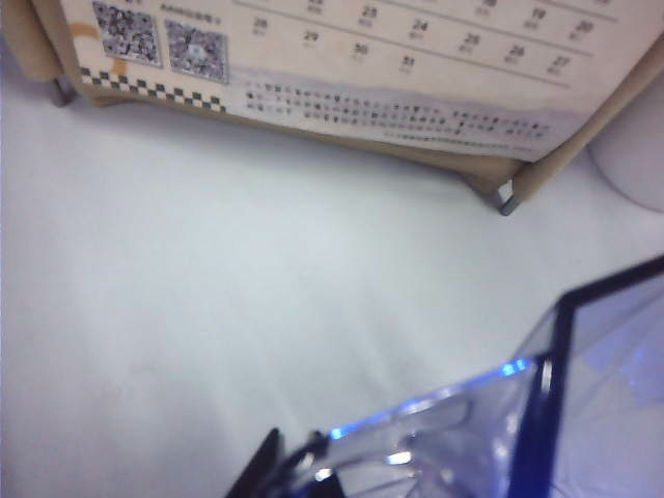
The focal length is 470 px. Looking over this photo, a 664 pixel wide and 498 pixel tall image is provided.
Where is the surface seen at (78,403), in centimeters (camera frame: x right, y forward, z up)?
(-8.4, 15.1, -4.9)

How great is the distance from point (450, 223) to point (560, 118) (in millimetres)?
63

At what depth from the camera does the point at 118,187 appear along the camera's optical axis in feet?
0.591

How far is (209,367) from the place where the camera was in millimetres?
161

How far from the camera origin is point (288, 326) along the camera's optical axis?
17.1 centimetres

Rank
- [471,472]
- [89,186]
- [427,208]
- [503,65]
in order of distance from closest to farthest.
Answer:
[503,65] → [471,472] → [89,186] → [427,208]

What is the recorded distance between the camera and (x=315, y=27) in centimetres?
13.3

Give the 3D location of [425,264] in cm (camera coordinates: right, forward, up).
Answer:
(3.4, 19.0, -0.6)

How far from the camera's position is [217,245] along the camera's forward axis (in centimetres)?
17.8

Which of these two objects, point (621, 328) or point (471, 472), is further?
point (621, 328)

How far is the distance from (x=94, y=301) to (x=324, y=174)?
9.8 cm

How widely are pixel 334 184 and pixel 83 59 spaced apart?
98mm

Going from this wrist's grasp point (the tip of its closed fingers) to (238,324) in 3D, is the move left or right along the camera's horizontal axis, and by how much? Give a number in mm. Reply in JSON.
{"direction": "left", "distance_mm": 27}

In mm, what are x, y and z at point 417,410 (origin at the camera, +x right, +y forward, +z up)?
(27, 166, -56)

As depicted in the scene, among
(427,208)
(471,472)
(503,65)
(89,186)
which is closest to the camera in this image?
(503,65)

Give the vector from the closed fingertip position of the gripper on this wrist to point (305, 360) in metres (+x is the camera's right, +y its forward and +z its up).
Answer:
(-0.003, 0.073, -0.001)

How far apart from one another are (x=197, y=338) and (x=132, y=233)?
4.7 cm

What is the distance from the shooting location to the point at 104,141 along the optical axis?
0.611ft

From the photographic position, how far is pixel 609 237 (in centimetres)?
21.0

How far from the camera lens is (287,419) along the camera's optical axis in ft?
0.522

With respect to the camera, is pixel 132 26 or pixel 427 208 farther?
pixel 427 208

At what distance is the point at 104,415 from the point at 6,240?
7.2 cm

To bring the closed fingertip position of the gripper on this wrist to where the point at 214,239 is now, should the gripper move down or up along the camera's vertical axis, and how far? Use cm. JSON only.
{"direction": "up", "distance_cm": 4.2}

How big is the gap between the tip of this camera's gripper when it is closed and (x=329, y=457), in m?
0.069

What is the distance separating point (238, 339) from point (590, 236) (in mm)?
157

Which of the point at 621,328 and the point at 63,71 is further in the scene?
the point at 621,328

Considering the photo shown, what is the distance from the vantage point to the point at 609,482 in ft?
0.561
